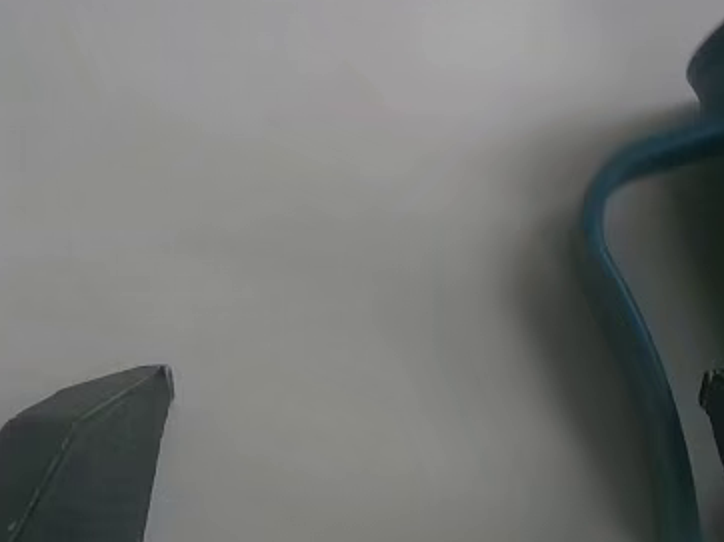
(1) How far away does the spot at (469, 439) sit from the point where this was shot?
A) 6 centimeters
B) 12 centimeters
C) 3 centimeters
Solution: B
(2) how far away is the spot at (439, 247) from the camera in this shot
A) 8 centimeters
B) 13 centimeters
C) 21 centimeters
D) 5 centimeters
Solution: B
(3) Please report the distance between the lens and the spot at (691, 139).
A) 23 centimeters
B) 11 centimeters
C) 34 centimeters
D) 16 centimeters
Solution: B
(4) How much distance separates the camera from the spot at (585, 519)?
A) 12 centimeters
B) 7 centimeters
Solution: A
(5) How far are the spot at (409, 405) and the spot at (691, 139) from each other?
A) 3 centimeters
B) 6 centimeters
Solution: B
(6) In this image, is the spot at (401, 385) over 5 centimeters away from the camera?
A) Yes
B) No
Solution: A
